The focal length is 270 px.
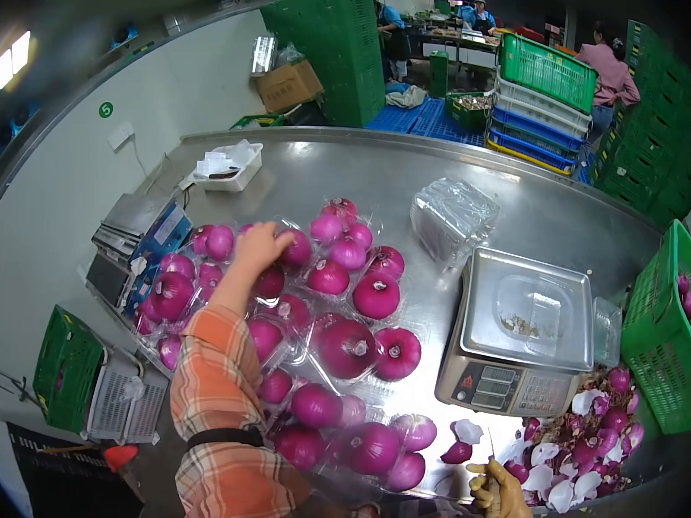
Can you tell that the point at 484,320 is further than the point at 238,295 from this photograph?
Yes

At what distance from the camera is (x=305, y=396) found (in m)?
0.398

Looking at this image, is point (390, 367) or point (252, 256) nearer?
point (252, 256)

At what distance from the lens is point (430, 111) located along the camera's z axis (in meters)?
2.326

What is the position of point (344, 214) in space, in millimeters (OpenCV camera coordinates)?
(-2, -119, 704)

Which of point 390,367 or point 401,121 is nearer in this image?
point 390,367

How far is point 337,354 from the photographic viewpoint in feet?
1.373

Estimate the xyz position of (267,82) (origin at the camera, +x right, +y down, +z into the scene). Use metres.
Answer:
(-0.627, -1.450, 1.751)

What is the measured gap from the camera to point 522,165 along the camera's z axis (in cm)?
81.4

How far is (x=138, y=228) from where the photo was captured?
0.722m

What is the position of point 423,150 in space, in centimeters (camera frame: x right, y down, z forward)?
(29.9, -41.7, 92.6)

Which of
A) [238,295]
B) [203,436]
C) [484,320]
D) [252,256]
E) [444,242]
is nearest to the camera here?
[203,436]

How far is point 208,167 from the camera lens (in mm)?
1006

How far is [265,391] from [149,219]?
738 millimetres

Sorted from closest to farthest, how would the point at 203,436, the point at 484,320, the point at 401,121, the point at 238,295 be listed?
the point at 203,436
the point at 238,295
the point at 484,320
the point at 401,121

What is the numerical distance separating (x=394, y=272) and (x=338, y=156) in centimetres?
62.2

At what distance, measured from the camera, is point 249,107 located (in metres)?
1.854

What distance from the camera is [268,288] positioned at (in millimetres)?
488

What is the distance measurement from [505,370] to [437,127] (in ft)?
7.608

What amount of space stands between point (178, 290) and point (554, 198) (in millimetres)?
1209

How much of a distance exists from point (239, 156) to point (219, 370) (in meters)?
1.013

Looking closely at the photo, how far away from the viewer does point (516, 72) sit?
2.851 feet

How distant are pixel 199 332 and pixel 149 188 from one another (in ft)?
4.619
